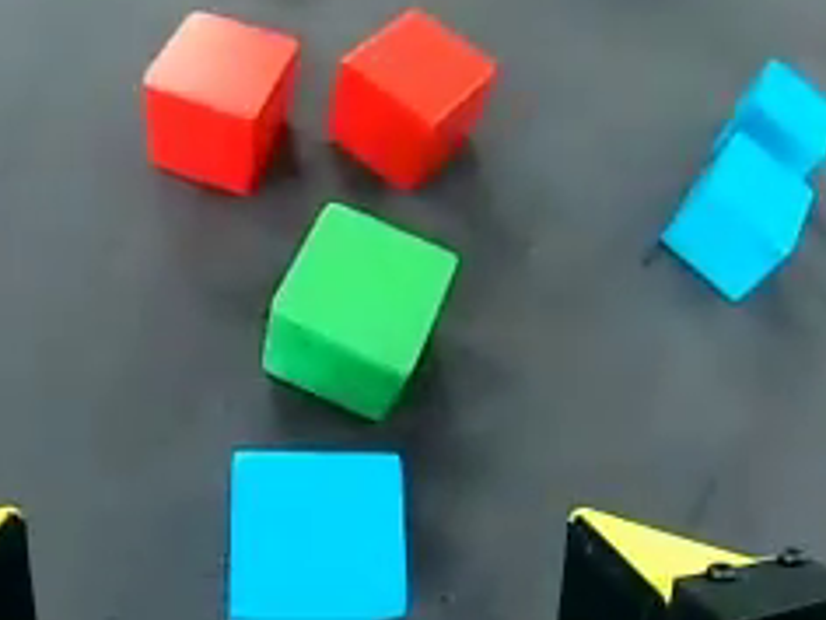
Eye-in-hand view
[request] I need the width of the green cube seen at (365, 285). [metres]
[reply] Approx. 0.030 metres.
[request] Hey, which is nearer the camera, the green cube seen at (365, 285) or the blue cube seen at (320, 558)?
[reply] The blue cube.
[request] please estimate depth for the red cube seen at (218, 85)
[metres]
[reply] Approx. 0.168 metres.
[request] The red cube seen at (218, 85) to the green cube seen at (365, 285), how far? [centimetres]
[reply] Approx. 6.0 centimetres.
